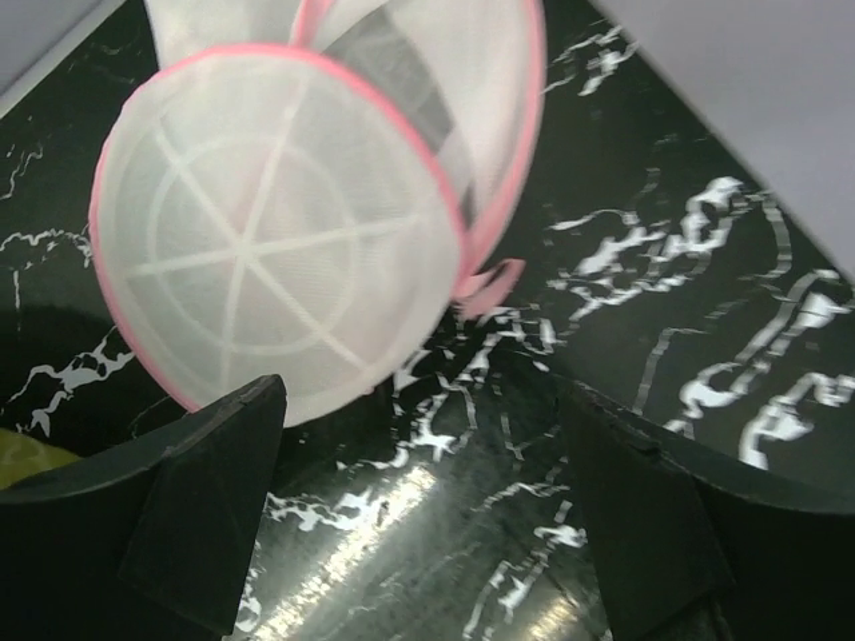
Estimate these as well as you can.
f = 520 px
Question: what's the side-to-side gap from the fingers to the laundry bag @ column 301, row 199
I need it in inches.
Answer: The left/right displacement of the laundry bag @ column 301, row 199 relative to the tool tip is 1.9in to the left.

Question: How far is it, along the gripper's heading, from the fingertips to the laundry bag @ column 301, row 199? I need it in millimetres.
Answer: The gripper's remaining advance to be level with the laundry bag @ column 301, row 199 is 87mm.

